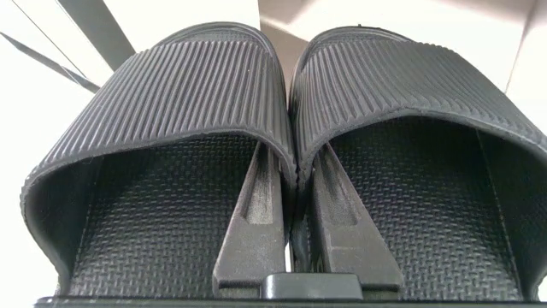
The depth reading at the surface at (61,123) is 44.0 in.
